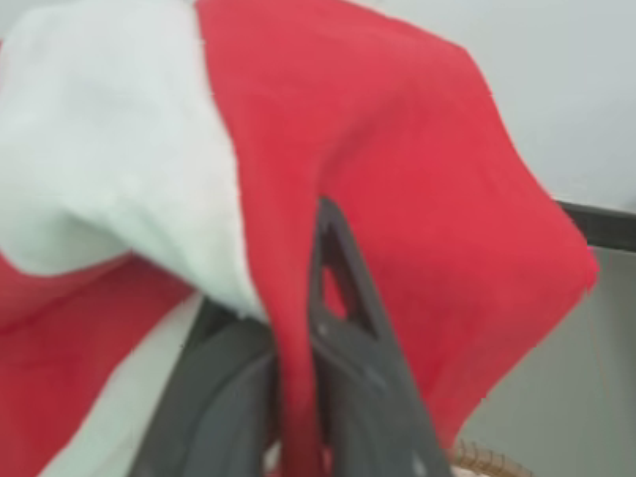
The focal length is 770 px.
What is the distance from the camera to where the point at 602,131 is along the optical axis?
578 mm

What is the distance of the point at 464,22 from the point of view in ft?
1.587

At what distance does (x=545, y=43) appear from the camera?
504 millimetres

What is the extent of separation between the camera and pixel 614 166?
0.613 metres

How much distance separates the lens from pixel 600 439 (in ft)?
1.920

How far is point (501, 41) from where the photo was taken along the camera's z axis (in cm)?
49.9

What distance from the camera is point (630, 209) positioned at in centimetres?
66.1
